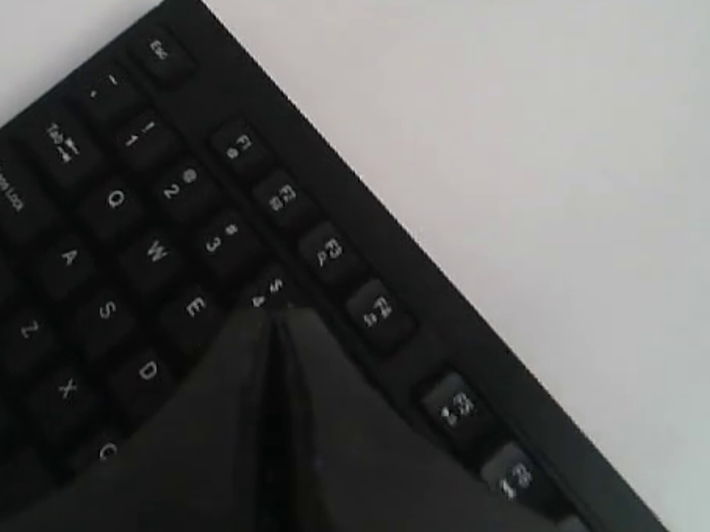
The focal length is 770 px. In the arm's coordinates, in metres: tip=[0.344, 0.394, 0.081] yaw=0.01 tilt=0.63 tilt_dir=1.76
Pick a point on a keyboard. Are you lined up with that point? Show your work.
Keyboard: pixel (24, 312)
Where the gripper would land, going straight down: (303, 398)
Gap right in the picture ≈ -0.074 m
Gap up in the picture ≈ 0.021 m
Picture right, in the arm's axes = (cos(yaw), sin(yaw)) = (cos(0.01), sin(0.01)) = (1.000, 0.010)
Picture up, in the arm's axes = (-sin(yaw), cos(yaw)) = (-0.010, 1.000)
Move = gap right × picture right + gap up × picture up = -0.074 × (1.000, 0.010) + 0.021 × (-0.010, 1.000) = (-0.074, 0.020) m
New position = tip + move = (0.344, 0.394) + (-0.074, 0.020) = (0.270, 0.414) m
Length of the move = √((-0.074)² + 0.020²) = 0.077 m
Lined up (within 0.02 m)? 0.077 ≥ 0.02, so no
